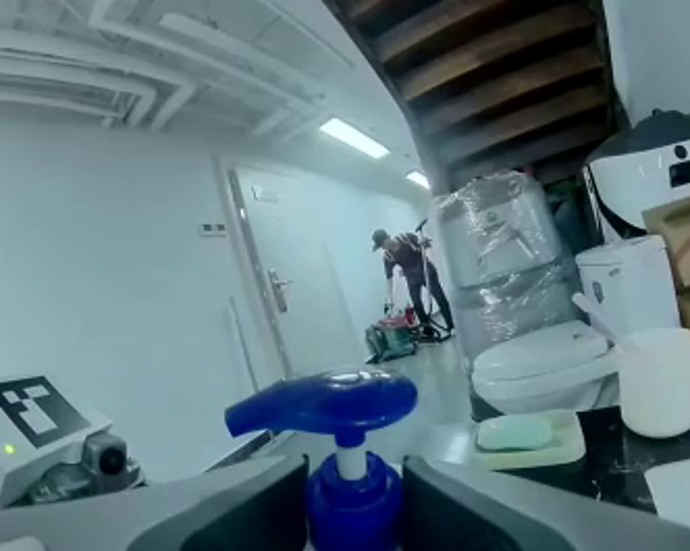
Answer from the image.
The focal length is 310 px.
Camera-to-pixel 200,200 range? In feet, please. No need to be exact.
7 ft
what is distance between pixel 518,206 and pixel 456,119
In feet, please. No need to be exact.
3 ft
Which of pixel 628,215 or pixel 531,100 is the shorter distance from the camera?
pixel 628,215
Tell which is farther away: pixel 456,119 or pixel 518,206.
pixel 456,119
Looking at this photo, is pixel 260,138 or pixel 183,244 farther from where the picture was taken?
pixel 260,138
